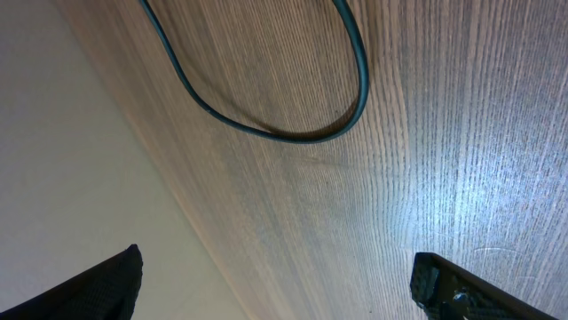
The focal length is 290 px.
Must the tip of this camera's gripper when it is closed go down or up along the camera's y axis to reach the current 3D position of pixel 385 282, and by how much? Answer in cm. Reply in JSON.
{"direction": "down", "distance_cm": 8.2}

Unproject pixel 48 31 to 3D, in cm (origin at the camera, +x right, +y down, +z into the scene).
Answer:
(-27.8, -15.3, 34.1)

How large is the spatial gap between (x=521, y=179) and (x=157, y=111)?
13.45 inches

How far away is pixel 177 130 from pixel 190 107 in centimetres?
5.4

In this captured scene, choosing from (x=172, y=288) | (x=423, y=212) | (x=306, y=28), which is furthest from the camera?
(x=172, y=288)

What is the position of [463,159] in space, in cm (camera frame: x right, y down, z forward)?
(10.5, 0.0, 16.4)

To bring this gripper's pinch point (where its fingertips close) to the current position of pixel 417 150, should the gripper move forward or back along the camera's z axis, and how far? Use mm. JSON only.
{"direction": "forward", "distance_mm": 83}

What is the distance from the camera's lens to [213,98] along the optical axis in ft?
0.87

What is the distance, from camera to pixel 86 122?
38.0 centimetres

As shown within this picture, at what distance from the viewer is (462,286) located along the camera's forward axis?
2.87 inches

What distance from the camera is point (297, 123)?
8.76 inches

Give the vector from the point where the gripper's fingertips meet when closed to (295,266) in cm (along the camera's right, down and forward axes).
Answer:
(1.9, 10.0, 26.8)

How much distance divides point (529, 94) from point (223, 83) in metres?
0.20

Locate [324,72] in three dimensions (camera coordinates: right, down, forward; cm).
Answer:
(2.8, -5.6, 18.4)

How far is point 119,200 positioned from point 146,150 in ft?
0.27

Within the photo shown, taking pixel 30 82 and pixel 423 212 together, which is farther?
pixel 30 82

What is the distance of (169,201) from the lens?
1.567ft

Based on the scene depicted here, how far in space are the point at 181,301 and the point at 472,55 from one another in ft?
1.82

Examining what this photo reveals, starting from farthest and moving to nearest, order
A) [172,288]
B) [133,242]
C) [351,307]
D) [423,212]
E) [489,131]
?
[172,288], [133,242], [351,307], [423,212], [489,131]

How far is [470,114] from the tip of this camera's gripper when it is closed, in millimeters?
127

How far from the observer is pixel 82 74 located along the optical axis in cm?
37.1

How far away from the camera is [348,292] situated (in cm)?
32.7

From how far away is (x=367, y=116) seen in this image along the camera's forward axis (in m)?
0.18

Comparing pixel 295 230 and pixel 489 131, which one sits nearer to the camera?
pixel 489 131

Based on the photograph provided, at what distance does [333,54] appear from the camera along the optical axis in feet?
0.57

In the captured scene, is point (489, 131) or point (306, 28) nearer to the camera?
point (489, 131)

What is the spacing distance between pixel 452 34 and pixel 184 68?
0.22m
